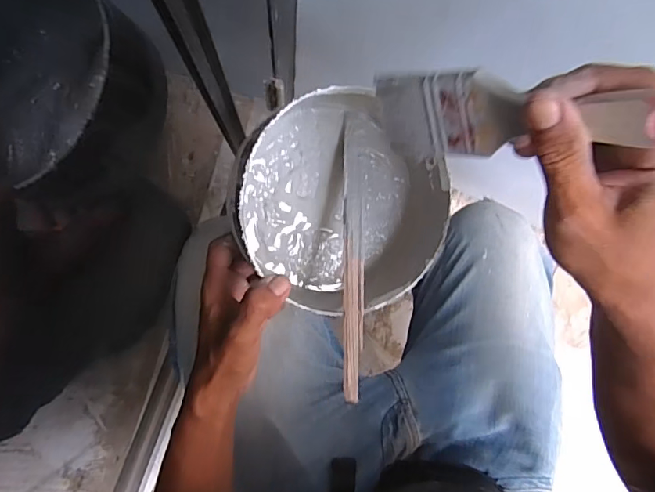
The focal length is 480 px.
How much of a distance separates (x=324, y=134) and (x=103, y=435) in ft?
2.06

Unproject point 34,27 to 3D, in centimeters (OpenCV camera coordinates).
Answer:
(-24.5, -18.2, 41.1)

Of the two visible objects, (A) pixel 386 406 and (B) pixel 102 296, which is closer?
(B) pixel 102 296

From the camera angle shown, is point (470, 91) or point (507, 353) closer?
point (470, 91)

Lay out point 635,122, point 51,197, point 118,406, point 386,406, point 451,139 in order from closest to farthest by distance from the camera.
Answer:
point 635,122, point 451,139, point 51,197, point 386,406, point 118,406

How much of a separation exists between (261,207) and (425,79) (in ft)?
0.63

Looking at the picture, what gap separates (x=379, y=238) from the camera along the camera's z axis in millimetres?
454

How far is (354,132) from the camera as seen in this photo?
41.9 centimetres

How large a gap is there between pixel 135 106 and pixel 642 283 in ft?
1.24

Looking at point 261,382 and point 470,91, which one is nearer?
point 470,91

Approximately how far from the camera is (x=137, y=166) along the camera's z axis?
409 millimetres

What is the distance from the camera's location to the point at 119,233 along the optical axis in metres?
0.42

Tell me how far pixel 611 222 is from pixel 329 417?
1.080 ft

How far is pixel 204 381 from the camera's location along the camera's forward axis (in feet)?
1.20

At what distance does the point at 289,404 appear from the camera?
45.5 cm

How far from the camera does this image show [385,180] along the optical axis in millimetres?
448

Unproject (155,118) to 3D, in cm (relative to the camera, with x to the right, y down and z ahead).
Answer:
(-14.6, -10.8, 41.3)

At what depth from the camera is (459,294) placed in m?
0.54

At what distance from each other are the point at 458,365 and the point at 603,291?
28.5cm

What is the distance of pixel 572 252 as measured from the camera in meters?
0.24

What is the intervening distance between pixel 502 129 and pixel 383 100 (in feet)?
0.29

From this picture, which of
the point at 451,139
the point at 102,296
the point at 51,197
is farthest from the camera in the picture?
the point at 102,296

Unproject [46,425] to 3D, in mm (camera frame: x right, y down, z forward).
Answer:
(-435, 278, 764)
